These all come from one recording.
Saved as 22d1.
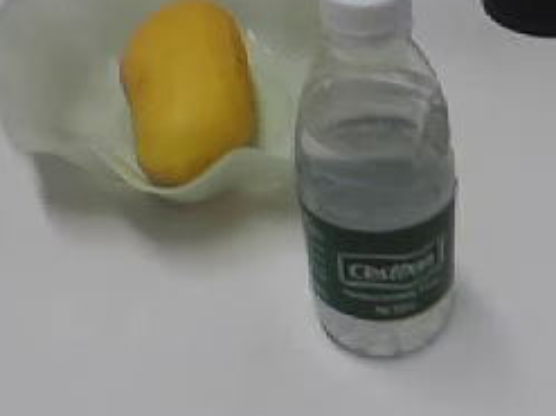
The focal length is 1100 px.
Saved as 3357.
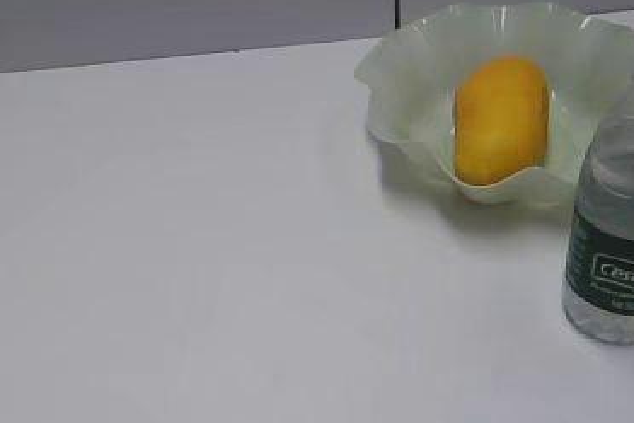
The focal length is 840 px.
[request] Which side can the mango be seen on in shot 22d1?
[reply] Left.
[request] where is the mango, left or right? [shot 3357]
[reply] Right.
